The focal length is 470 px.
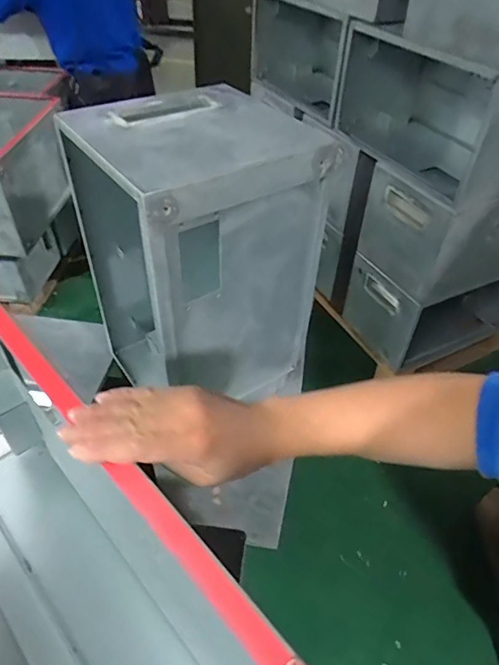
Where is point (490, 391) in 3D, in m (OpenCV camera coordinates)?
(0.173, 0.042, 0.335)

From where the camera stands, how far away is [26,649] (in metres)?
0.464

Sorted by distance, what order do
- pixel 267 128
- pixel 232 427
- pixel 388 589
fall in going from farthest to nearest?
pixel 388 589 → pixel 267 128 → pixel 232 427

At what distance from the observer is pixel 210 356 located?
2.573 ft

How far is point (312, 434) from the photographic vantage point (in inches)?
13.47

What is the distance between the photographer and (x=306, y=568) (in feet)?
4.074

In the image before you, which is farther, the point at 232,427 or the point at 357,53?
the point at 357,53

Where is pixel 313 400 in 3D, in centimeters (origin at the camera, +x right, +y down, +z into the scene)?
(4.9, 5.1, 35.2)

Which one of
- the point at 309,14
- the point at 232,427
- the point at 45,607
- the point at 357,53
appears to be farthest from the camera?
the point at 309,14

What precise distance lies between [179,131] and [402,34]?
859mm

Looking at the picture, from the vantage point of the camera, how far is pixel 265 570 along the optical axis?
3.986 feet

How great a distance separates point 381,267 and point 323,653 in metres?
1.062

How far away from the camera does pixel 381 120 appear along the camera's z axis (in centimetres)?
153.5

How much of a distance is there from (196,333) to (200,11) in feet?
6.470

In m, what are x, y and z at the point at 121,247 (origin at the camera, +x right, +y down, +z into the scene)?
(-0.247, -0.165, 0.903)

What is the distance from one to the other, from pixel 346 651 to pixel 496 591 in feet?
1.484

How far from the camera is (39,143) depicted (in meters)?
1.392

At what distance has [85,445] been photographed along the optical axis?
296 mm

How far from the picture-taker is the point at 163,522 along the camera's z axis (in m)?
0.273

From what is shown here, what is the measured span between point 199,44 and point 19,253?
1399 mm

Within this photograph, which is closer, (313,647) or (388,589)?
(313,647)

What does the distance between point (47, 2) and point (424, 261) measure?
4.898 feet
